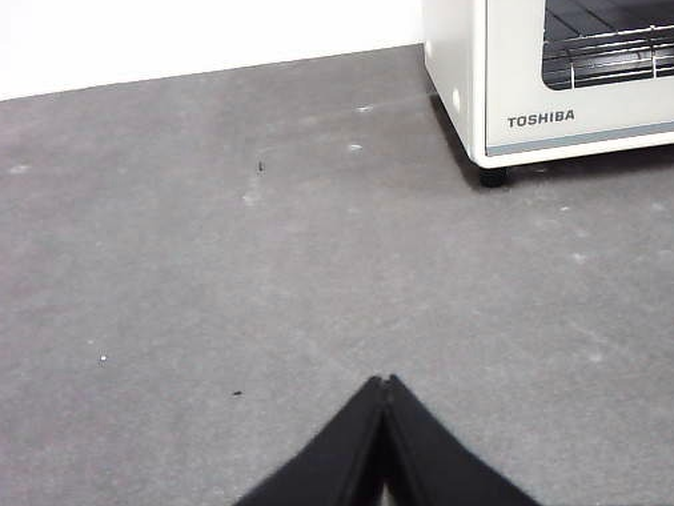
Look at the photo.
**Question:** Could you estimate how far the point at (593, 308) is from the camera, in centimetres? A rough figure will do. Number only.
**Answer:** 30

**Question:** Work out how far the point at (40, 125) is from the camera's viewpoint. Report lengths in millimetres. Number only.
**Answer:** 627

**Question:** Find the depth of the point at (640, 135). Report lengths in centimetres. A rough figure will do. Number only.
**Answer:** 37

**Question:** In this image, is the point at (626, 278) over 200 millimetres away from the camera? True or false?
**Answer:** true

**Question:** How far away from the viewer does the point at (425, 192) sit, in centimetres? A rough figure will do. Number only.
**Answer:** 42

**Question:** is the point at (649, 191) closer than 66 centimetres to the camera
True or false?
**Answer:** true

